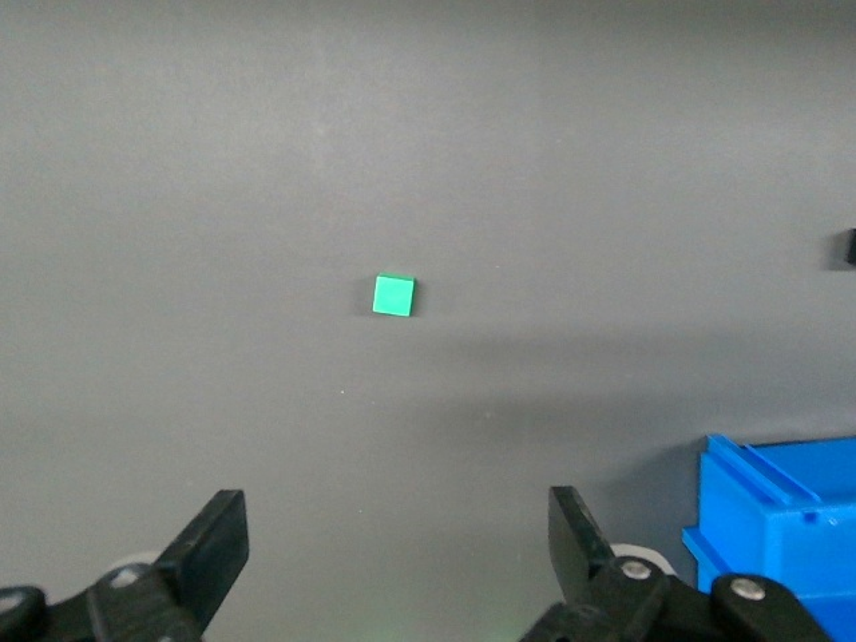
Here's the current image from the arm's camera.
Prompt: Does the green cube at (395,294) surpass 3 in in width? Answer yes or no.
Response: No

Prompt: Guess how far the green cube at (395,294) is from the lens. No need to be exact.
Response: Looks like 20 in.

